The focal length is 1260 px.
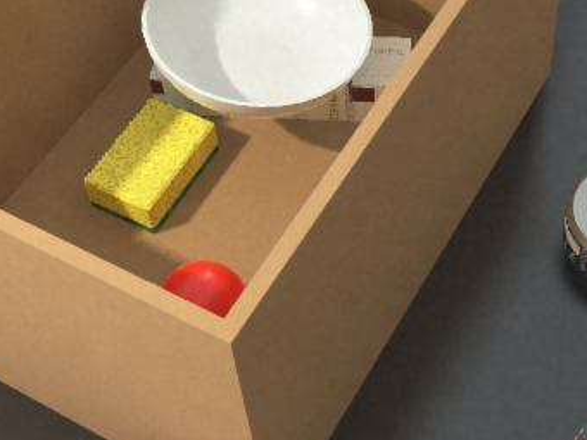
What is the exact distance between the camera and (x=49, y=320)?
67.9 cm

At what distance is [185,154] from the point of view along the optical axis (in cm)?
87.2

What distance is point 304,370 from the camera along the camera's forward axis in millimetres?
683

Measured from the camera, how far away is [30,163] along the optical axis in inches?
35.68

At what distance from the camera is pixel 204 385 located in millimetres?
628

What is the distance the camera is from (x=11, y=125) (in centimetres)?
86.7

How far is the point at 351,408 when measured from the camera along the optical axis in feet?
2.594

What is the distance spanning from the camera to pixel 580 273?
2.733ft
